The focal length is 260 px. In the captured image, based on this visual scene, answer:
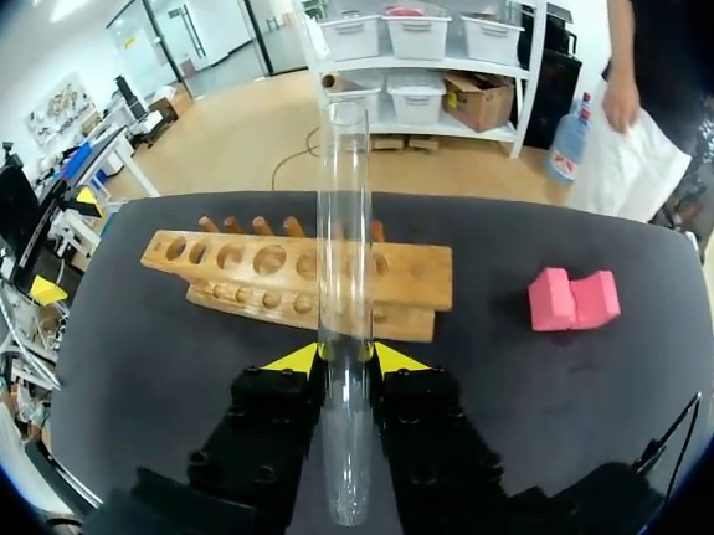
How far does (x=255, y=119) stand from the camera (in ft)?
6.487

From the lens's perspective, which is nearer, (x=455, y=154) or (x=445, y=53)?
(x=445, y=53)

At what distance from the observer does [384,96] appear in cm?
127.8

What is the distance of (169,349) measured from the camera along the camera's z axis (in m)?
0.219

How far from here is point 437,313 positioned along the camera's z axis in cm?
20.8

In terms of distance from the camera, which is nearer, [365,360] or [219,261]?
[365,360]

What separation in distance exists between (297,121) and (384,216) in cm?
198.9

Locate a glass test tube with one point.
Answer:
(344, 272)

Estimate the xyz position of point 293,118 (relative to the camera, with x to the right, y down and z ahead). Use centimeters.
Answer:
(-52.0, -121.5, 185.9)

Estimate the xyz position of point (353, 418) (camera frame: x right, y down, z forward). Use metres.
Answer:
(-0.001, 0.058, 0.088)

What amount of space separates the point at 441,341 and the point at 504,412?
0.083m

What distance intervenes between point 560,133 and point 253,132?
2232mm

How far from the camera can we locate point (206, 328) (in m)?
0.227

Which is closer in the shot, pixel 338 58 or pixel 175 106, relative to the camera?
pixel 338 58

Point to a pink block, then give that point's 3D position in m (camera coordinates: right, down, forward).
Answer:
[568, 299], at (0.164, 0.028, 0.155)

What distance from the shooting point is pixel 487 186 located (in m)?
1.229

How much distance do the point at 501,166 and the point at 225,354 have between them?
157.5 cm

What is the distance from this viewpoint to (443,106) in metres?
1.285

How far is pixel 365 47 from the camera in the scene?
0.917 m
